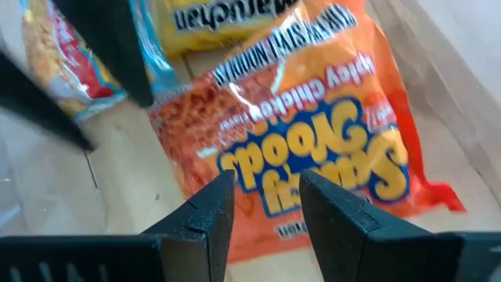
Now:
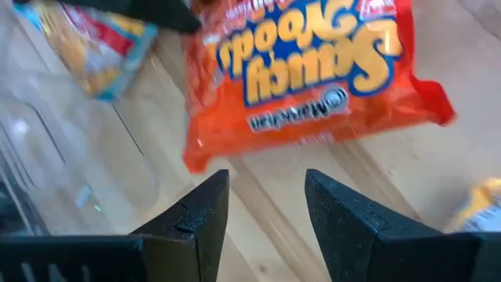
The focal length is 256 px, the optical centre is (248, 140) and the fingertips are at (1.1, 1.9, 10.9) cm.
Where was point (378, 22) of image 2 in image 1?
[386, 133]
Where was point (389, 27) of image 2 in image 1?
[396, 135]
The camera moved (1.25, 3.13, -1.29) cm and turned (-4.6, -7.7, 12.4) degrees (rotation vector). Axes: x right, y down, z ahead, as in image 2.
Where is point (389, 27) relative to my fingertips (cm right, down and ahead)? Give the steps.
Match in image 1: (396, 135)
Lens distortion: small
Corrected for the turn = (396, 135) rotated by (4.6, 7.7, -12.4) degrees = (440, 74)
Parallax in x = 440 - 389 = 51 px
Pixels from centre = 440 - 248 = 192 px
Depth = (focal length × move right - pixels from centre × move ahead) / parallax = (256 × 1.25 - 192 × (-1.29)) / 51 = (320 - (-247.68)) / 51 = 567.68 / 51 = 11.1 cm
Right of the camera = (x - centre x) × depth / focal length = (389 - 248) × 11.1 / 256 = 6.1 cm
Down from the camera = (y - centre y) × depth / focal length = (27 - 140) × 11.1 / 256 = -4.9 cm
Offset = (right, down, depth) - fingertips = (6.1, -4.9, 11.1) - (1.1, 1.9, 10.9) = (5.0, -6.8, 0.2) cm
Between the fingers? no
